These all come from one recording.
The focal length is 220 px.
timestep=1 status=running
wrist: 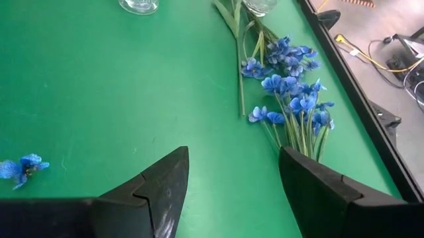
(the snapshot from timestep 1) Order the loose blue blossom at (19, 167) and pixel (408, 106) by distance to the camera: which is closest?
loose blue blossom at (19, 167)
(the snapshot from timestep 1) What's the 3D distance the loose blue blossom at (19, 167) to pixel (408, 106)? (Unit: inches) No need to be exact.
106
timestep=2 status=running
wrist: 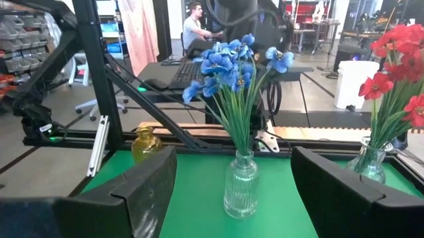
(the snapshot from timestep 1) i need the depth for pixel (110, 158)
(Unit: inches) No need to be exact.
9
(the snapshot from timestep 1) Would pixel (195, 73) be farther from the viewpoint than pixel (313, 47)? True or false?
False.
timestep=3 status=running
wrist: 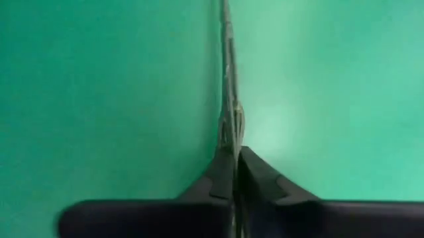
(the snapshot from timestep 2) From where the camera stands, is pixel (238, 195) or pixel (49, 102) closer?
pixel (238, 195)
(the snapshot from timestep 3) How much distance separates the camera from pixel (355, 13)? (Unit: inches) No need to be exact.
6
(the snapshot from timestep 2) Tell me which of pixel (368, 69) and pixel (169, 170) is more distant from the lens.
pixel (368, 69)
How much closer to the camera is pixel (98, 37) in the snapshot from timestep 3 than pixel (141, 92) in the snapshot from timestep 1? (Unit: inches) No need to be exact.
6
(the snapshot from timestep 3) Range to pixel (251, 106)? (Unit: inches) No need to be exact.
5
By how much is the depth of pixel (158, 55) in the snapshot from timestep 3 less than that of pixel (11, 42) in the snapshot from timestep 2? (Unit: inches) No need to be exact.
108
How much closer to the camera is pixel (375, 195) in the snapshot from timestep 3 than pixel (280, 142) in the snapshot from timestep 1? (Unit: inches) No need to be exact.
7
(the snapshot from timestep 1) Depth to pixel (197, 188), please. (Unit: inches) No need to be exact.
10
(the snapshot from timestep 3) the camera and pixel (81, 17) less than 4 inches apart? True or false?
False.
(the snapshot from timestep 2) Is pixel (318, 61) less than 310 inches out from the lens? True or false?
True.
